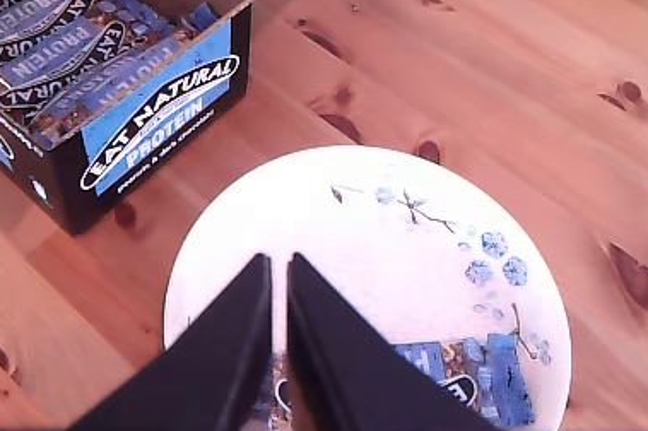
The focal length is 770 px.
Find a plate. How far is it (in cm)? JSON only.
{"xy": [412, 243], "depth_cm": 42.4}
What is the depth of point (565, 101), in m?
0.504
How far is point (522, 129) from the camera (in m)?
0.489
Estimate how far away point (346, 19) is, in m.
0.539
